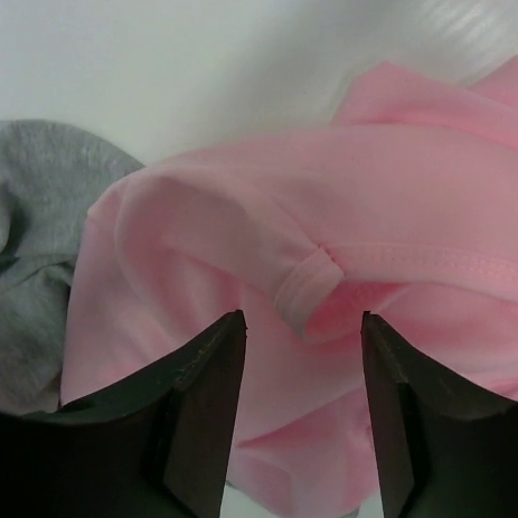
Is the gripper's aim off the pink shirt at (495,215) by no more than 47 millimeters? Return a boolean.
False
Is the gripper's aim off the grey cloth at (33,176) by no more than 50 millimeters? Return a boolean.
False
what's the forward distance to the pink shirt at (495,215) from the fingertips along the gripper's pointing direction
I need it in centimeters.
Approximately 2.9 centimeters
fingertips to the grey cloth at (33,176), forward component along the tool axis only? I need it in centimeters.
Approximately 8.7 centimeters
